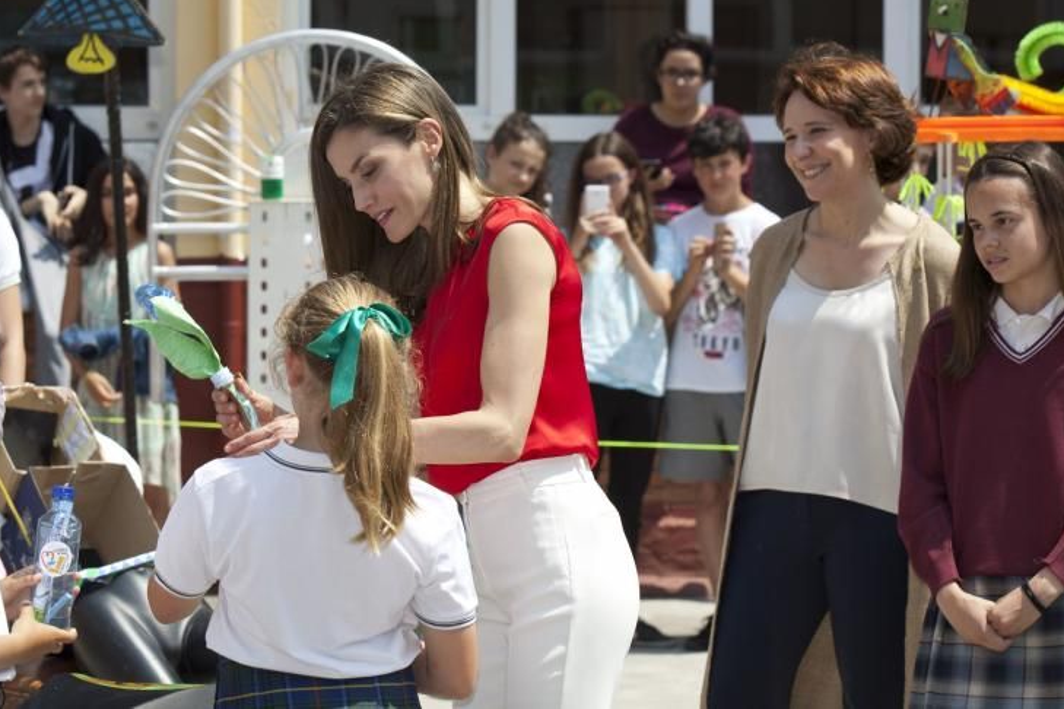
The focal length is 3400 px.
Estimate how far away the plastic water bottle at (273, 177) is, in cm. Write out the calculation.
Endpoints: (272, 154), (272, 200)
Real size ≈ 15.0 cm
Apparent size = 200 - 154 = 46 px
Depth = focal length * real size / apparent size = 3400 * 15.0 / 46 = 1108.7 cm
